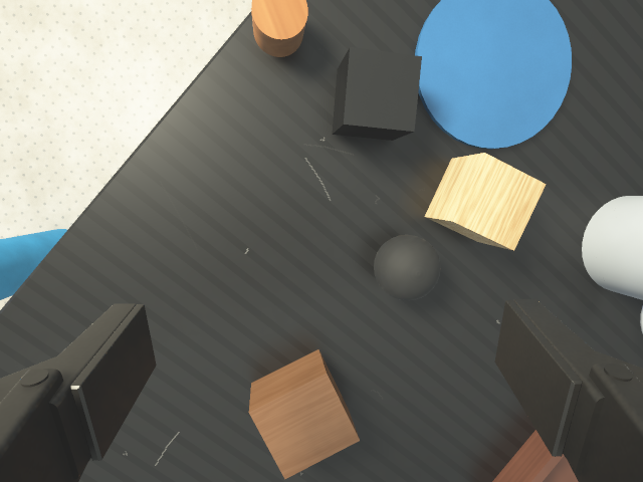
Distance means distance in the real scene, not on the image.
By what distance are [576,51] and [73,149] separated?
0.858 metres

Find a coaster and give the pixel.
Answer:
(493, 68)

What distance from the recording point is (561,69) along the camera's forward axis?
253 millimetres

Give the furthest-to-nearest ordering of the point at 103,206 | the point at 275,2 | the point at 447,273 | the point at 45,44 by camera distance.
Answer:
the point at 45,44 > the point at 447,273 > the point at 103,206 > the point at 275,2

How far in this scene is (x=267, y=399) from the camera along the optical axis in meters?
0.226

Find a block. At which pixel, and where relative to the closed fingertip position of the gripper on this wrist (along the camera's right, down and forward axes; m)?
(301,414), offset (-0.012, 0.069, 0.111)

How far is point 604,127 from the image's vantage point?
265mm

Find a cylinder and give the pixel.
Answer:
(279, 25)

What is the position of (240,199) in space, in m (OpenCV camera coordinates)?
(-0.048, -0.024, 0.241)

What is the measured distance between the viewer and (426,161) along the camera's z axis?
253 mm

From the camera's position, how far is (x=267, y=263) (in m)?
0.248

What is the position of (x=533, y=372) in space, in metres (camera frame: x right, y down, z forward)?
(0.049, 0.030, 0.095)

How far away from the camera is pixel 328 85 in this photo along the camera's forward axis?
9.45 inches

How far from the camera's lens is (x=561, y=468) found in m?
0.289

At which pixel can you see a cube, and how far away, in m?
(376, 94), 0.207 m

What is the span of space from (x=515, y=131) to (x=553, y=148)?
0.100 feet

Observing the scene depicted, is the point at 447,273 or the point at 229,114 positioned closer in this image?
the point at 229,114

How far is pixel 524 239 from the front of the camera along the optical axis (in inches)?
10.53

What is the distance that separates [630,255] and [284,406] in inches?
8.45

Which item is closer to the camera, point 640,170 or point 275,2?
point 275,2

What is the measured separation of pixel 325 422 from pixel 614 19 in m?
0.302
